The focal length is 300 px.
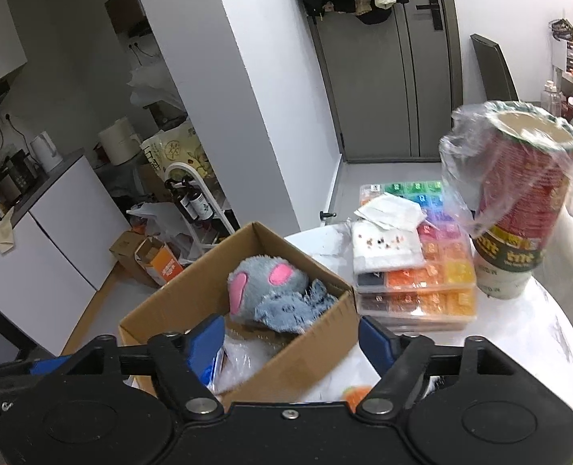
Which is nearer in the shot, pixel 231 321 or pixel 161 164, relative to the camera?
pixel 231 321

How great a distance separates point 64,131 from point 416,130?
230.1cm

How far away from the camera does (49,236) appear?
120.0cm

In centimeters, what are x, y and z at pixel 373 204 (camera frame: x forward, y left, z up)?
(36.8, -11.0, 3.5)

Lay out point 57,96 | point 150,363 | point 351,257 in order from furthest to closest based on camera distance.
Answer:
1. point 57,96
2. point 351,257
3. point 150,363

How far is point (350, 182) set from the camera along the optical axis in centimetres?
172.8

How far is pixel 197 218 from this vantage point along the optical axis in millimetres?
1155

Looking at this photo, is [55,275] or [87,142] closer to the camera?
[55,275]

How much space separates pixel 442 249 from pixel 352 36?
1.50 m

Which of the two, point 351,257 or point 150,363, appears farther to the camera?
point 351,257

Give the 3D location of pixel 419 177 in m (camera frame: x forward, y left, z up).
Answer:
(1.613, -0.774, 0.330)

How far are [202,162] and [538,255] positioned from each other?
101.7 cm

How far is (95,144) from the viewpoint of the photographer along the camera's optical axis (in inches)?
71.24

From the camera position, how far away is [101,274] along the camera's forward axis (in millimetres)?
1530

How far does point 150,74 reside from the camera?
0.90 m

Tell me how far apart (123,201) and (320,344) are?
1888 millimetres

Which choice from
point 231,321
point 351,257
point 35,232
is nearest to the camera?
point 231,321

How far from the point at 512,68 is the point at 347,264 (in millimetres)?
1652

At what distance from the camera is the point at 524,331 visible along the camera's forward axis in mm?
245

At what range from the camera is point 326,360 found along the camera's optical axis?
0.25 metres

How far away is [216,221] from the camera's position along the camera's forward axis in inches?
48.01

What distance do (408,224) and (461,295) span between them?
102 mm

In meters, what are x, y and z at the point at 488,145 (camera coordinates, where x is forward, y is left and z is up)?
(0.207, -0.172, 0.077)
